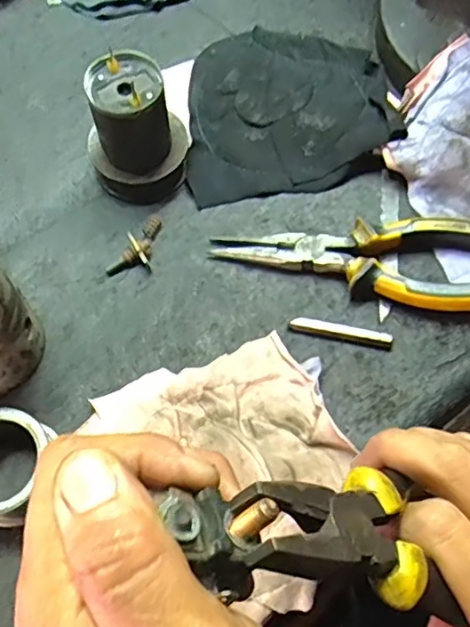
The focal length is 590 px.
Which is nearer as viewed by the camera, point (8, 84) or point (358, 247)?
point (358, 247)

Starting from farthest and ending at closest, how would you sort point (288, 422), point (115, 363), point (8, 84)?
point (8, 84)
point (115, 363)
point (288, 422)

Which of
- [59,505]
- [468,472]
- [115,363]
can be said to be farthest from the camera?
[115,363]

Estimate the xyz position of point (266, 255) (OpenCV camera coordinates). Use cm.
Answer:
(2.1, -3.8, 40.4)

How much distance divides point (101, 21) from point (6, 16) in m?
0.09

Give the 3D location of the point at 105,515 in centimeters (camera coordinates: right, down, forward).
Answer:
(-3.3, 5.2, 14.7)

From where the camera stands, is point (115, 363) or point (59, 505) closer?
point (59, 505)

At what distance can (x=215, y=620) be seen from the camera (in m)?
0.14

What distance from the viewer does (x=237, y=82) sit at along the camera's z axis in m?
0.49

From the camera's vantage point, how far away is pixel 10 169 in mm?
471

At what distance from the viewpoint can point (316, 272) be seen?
1.321 ft

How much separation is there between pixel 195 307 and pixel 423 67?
9.52 inches

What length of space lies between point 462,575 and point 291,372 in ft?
0.58

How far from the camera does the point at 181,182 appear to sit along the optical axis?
45.3cm

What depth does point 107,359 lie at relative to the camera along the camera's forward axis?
389 millimetres

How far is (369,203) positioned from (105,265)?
194 mm

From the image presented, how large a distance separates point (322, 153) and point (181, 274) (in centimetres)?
13.6

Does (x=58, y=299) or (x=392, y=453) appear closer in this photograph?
(x=392, y=453)

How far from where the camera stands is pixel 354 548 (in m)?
0.19

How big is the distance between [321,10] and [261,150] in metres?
0.18

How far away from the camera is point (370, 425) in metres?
0.35

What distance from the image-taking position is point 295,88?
47.7 centimetres

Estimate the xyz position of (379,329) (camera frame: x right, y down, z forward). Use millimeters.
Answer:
(93, 11, 377)
